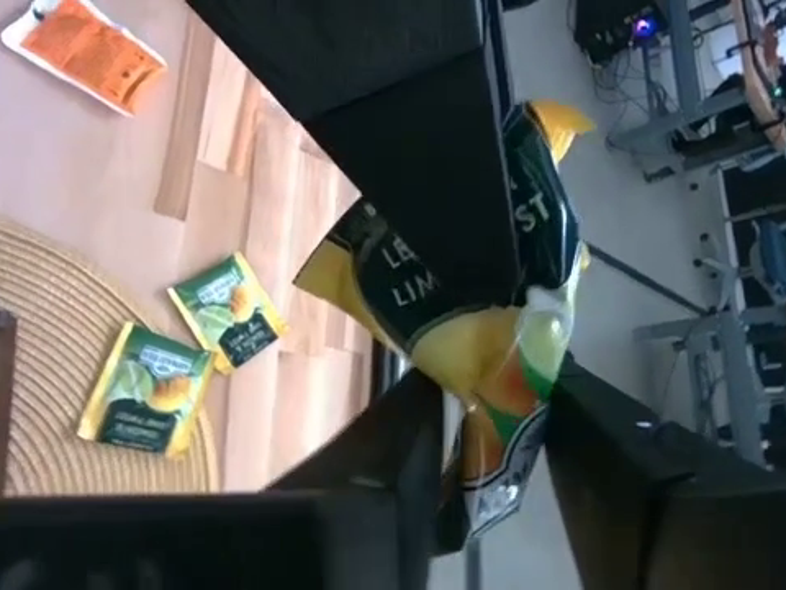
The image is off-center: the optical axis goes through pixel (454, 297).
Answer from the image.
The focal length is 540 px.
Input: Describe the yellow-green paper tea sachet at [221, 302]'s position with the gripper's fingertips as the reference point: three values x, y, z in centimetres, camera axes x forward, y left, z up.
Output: (29.4, 18.4, 0.9)
